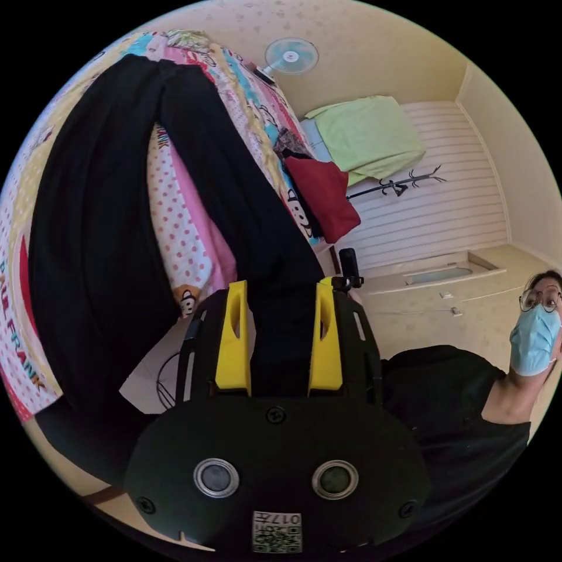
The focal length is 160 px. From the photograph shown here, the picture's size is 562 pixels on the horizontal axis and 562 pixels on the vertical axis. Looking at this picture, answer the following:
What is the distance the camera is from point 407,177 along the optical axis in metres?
1.545

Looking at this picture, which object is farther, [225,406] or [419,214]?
[419,214]

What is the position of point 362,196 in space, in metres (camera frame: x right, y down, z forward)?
(1.151, -1.333, 2.056)

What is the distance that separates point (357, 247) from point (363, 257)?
21.8cm

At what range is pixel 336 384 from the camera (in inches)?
2.42

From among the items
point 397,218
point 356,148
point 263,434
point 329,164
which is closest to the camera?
point 263,434

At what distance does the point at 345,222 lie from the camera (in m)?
0.731

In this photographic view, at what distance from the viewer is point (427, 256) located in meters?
1.942

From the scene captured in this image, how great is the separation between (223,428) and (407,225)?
2813 millimetres

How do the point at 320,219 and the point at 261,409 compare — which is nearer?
the point at 261,409

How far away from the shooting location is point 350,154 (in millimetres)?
1543

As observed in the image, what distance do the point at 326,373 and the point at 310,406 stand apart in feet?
0.068

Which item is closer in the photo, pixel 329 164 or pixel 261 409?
pixel 261 409

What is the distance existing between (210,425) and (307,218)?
74.0 cm

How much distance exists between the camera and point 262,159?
507 millimetres

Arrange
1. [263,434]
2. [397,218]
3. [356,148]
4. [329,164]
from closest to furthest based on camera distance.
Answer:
[263,434] → [329,164] → [356,148] → [397,218]

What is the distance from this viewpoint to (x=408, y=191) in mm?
1662

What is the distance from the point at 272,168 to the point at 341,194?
341mm

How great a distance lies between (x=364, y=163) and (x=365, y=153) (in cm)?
13.7

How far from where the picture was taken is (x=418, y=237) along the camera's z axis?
1918mm

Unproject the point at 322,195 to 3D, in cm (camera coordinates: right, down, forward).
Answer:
(16.3, -39.0, 62.9)

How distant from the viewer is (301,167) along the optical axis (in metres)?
0.582

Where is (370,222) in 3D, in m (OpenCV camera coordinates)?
(1.330, -0.991, 2.208)
